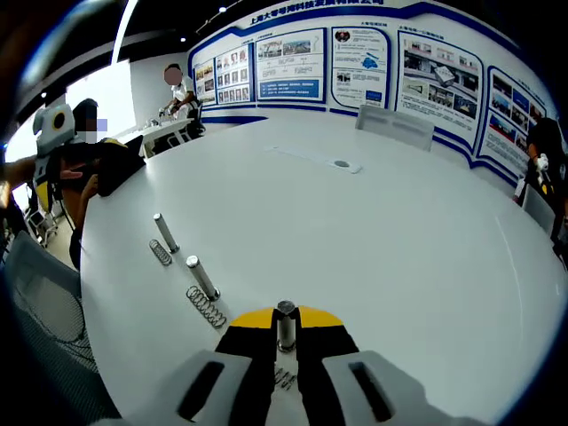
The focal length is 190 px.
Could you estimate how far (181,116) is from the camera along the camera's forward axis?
201.3 cm

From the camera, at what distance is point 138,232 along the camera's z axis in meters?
0.25

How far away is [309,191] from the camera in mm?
333

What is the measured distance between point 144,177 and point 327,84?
7.085 ft

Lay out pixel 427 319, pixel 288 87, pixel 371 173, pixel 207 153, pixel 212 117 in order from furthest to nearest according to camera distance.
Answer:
1. pixel 212 117
2. pixel 288 87
3. pixel 207 153
4. pixel 371 173
5. pixel 427 319

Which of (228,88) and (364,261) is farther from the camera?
(228,88)

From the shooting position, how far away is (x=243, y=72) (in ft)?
7.48

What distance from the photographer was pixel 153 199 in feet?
1.09

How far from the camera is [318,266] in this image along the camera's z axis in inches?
8.00

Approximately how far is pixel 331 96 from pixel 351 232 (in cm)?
218.6

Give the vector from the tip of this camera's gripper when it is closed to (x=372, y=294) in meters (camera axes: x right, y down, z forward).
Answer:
(0.085, 0.017, 0.045)

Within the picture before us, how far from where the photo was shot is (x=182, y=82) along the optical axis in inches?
67.89

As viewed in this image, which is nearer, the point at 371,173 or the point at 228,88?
the point at 371,173

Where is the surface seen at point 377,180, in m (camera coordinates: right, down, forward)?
(0.202, -0.087, 0.378)

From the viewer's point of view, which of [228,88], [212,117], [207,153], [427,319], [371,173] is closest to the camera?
[427,319]

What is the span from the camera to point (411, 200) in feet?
1.04

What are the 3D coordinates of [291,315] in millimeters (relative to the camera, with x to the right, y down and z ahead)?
(3, 60, 106)

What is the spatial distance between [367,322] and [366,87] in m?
2.17

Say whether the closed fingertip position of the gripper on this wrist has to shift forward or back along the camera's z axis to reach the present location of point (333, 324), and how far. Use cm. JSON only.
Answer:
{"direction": "back", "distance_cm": 4.3}

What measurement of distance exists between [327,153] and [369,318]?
45.3cm

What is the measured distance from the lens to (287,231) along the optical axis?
25.1cm

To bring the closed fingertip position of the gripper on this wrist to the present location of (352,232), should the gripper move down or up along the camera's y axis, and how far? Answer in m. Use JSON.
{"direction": "up", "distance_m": 0.044}

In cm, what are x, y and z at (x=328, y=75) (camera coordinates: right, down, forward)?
(48.1, -166.7, 166.3)

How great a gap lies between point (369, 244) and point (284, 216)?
5.01 inches

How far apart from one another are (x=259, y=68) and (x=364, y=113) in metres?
2.24

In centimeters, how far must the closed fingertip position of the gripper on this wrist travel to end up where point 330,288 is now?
6.8

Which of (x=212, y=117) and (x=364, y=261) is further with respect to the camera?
(x=212, y=117)
